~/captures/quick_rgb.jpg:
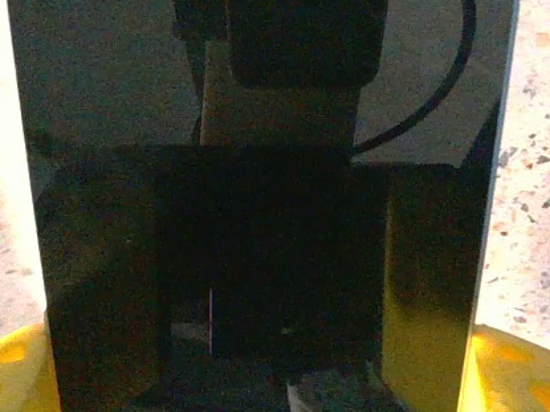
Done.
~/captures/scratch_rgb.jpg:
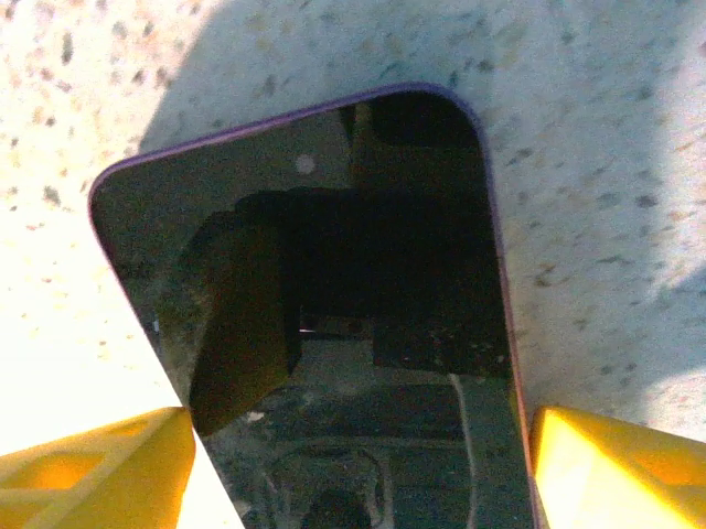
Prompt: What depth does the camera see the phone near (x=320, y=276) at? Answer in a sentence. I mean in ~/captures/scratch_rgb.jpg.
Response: The distance from the camera to the phone near (x=320, y=276) is 7.9 cm.

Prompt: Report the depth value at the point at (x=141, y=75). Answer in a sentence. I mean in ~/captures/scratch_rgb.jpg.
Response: From the lens, the point at (x=141, y=75) is about 7.8 cm away.

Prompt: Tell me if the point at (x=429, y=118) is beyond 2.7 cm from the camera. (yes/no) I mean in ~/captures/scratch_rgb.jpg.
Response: Yes

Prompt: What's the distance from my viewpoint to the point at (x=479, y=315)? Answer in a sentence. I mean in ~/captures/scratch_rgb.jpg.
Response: The distance from the camera to the point at (x=479, y=315) comes out to 8.0 cm.

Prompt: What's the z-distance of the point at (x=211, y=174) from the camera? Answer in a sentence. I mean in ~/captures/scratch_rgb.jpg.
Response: Along the camera's viewing axis, the point at (x=211, y=174) is 7.3 cm out.

